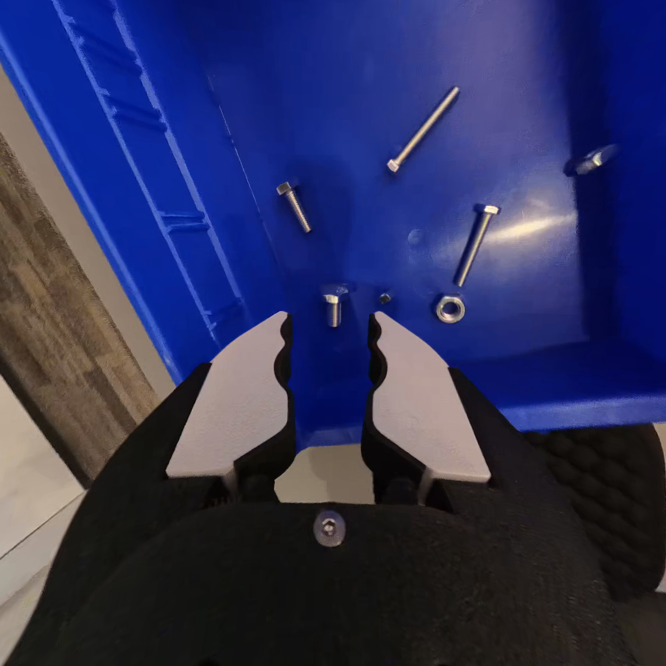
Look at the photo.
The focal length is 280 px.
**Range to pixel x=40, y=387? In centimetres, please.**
172.7 cm

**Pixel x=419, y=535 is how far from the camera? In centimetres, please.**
4.9 cm

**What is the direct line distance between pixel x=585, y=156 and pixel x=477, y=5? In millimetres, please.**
84 mm

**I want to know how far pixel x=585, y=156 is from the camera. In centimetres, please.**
13.2 cm

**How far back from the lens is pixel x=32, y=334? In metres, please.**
1.551 m

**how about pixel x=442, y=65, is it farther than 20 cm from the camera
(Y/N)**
N

